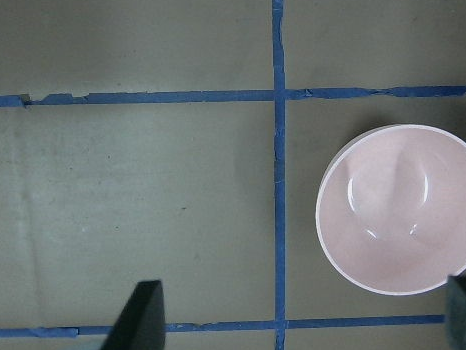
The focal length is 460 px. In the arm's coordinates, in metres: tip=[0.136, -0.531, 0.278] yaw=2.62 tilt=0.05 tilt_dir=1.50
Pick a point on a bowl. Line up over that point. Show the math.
Bowl: pixel (406, 200)
Where the gripper would land: (274, 142)
Gap right in the picture ~ 0.126 m
Gap up in the picture ~ -0.059 m
Picture right, in the arm's axes = (cos(yaw), sin(yaw)) = (cos(2.62), sin(2.62)) = (-0.867, 0.498)
Picture up, in the arm's axes = (-sin(yaw), cos(yaw)) = (-0.498, -0.867)
Move = gap right * picture right + gap up * picture up = 0.126 * (-0.867, 0.498) + (-0.059) * (-0.498, -0.867) = (-0.080, 0.114) m
Target = tip + move = (0.136, -0.531) + (-0.080, 0.114) = (0.056, -0.417) m
Length of the move = sqrt((-0.080)**2 + 0.114**2) = 0.139 m
Lined up before the move (within 0.02 m)? 0.139 >= 0.02, so no
